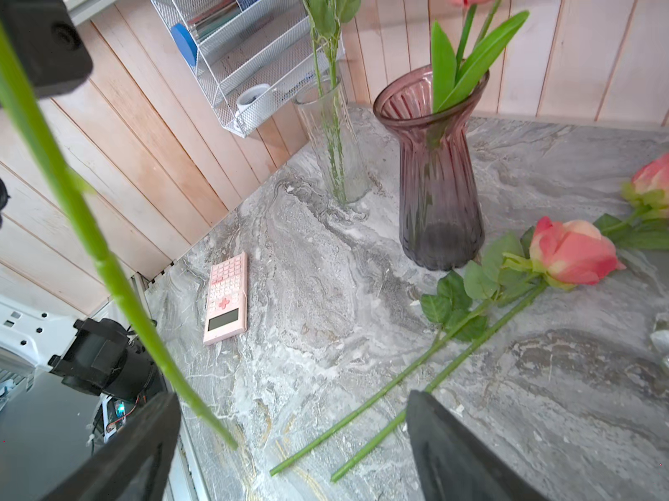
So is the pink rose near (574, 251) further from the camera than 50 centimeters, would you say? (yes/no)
no
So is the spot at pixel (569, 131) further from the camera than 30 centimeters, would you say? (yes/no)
yes
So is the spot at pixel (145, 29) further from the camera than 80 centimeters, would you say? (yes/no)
no
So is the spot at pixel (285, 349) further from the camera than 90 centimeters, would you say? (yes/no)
no
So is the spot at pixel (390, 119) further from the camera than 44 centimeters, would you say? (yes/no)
no
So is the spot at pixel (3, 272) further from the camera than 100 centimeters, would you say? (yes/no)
no
